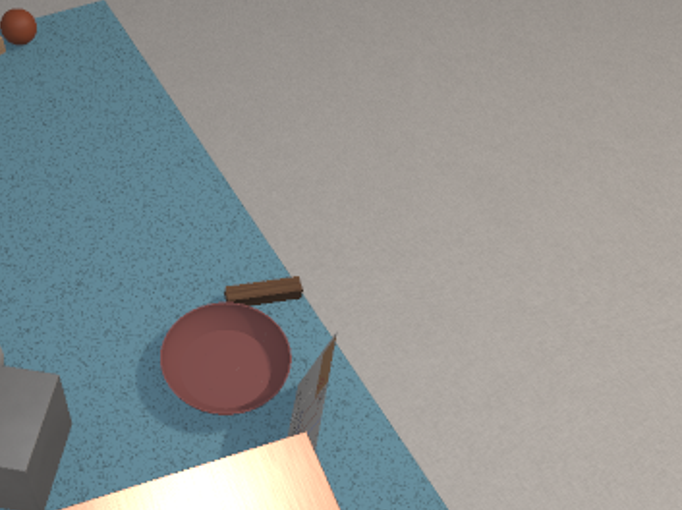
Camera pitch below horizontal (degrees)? 51 degrees
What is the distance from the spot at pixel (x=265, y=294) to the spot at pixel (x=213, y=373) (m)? 0.09 m
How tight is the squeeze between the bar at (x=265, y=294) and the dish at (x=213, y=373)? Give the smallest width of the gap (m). 0.01 m
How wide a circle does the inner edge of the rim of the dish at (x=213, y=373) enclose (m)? 0.11 m
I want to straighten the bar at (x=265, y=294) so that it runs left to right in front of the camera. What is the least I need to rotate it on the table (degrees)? 15 degrees
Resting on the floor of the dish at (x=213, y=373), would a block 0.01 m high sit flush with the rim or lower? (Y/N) Y
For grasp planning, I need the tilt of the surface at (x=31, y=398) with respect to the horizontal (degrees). 0 degrees
